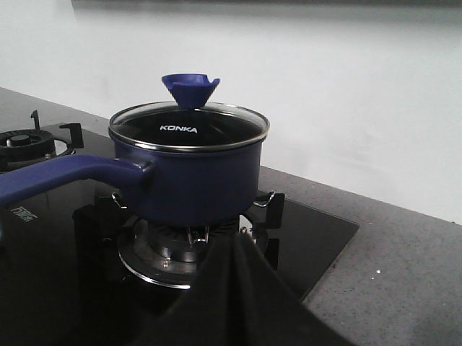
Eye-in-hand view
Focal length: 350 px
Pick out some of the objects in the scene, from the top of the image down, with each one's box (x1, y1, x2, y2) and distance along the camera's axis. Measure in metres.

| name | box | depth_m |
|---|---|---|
| blue saucepan | [0, 74, 269, 226] | 0.313 |
| black gas stove | [0, 115, 358, 346] | 0.379 |

